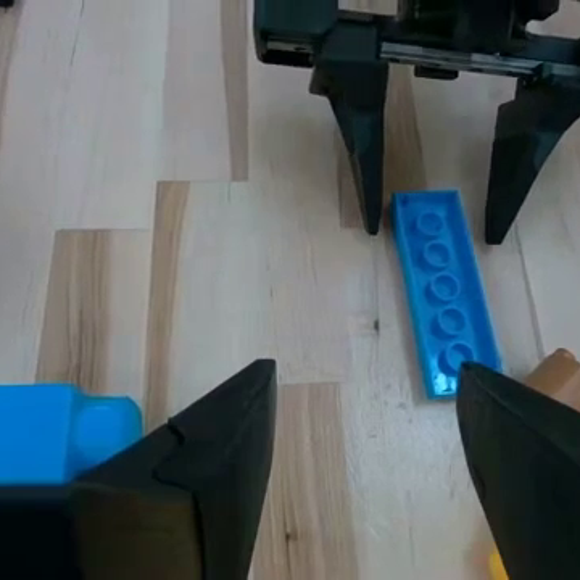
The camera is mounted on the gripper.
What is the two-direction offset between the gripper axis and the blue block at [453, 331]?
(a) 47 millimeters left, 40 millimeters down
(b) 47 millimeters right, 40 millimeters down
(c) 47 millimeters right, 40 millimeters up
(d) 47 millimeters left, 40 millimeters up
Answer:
(b) 47 millimeters right, 40 millimeters down
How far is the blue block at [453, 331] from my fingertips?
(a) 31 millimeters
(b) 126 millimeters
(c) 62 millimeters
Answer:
(b) 126 millimeters
